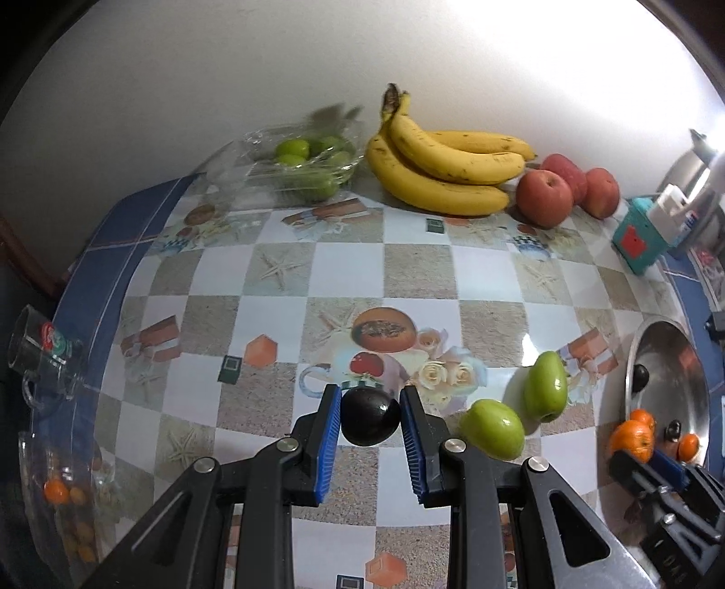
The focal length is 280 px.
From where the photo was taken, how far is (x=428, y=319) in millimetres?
228

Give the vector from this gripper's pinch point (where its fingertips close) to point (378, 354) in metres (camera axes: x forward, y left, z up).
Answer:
(0.086, -0.009, 0.007)

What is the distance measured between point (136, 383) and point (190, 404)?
0.270 feet

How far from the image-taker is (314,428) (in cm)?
8.3

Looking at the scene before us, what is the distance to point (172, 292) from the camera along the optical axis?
9.74 inches

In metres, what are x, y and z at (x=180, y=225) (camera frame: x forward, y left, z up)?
(0.303, 0.257, 0.129)

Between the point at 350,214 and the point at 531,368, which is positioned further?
the point at 350,214

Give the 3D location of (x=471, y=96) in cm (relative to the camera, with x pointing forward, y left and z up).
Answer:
(26.6, -14.0, 29.9)

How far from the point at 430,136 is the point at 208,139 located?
0.344 metres

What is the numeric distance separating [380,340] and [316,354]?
0.174 ft

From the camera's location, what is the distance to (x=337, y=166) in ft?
0.870

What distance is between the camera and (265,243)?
270mm

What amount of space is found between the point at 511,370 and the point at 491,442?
0.074m

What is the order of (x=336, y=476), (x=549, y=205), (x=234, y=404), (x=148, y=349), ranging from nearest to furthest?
(x=336, y=476) < (x=234, y=404) < (x=148, y=349) < (x=549, y=205)

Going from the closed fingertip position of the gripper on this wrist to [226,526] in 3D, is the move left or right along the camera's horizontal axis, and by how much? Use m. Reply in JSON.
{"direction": "left", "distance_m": 0.038}

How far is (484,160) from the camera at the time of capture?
24.1cm

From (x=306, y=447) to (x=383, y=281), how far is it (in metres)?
0.188

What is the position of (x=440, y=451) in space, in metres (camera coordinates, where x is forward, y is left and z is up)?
(0.073, -0.021, -0.039)

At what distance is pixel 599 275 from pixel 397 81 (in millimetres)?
353

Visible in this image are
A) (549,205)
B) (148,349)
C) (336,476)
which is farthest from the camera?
(549,205)

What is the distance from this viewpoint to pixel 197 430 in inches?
7.43

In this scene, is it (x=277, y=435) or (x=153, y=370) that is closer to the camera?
(x=277, y=435)

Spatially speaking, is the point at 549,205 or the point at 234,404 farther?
the point at 549,205

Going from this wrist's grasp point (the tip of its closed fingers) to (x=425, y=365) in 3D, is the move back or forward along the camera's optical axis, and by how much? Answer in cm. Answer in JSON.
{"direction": "forward", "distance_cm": 8.1}

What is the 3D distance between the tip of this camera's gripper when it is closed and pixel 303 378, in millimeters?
94

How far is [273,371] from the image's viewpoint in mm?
212

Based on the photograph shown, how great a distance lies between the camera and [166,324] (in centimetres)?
23.3
